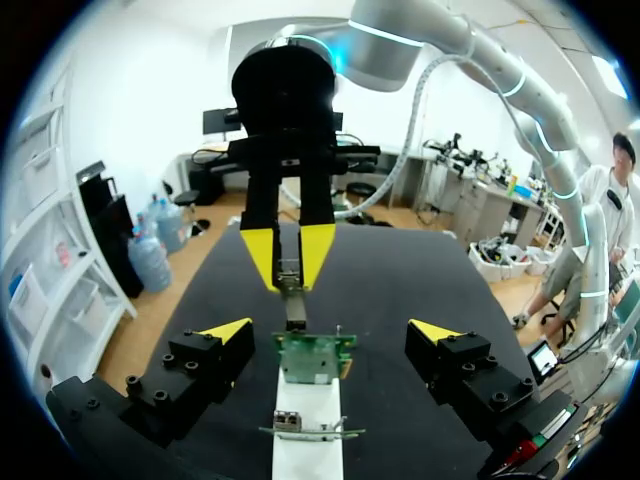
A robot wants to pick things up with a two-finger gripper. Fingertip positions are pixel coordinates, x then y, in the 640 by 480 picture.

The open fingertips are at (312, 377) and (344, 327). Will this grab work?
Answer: Yes

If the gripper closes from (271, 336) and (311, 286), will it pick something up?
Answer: Yes

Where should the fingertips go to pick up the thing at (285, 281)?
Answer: [[282, 331], [308, 293]]

